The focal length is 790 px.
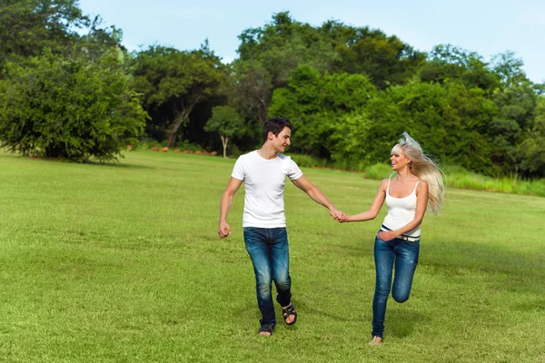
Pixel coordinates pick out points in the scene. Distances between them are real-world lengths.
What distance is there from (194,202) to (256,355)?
49.6 feet

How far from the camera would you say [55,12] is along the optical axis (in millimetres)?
79000

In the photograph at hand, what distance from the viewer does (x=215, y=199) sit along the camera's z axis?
2322 centimetres

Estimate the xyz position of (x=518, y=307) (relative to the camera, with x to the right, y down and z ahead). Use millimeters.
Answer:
(2999, 1536, 9680)

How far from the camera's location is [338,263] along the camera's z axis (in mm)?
12680

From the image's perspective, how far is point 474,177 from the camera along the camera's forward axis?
157 feet

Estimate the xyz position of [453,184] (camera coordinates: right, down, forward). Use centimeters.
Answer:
(1032, 18, 4516)

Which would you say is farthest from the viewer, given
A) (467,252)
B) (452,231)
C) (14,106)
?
(14,106)

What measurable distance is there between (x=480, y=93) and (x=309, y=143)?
674 inches

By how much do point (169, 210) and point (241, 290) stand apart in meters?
9.69

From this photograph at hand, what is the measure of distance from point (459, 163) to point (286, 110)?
65.5 ft

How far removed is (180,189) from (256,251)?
62.5ft

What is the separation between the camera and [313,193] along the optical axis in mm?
7738

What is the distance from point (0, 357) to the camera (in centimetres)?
609

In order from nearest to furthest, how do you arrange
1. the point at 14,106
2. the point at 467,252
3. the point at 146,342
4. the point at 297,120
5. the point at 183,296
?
1. the point at 146,342
2. the point at 183,296
3. the point at 467,252
4. the point at 14,106
5. the point at 297,120

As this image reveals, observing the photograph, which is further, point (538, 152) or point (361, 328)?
point (538, 152)

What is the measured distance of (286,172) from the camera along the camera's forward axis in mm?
7320

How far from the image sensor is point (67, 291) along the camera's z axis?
8.86 m

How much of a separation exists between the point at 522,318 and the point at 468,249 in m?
6.87

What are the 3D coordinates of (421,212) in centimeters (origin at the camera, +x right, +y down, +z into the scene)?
(135, 29, 723)

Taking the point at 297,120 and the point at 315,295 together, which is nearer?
the point at 315,295

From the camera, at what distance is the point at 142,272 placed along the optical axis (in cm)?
1052

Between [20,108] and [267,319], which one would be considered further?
[20,108]
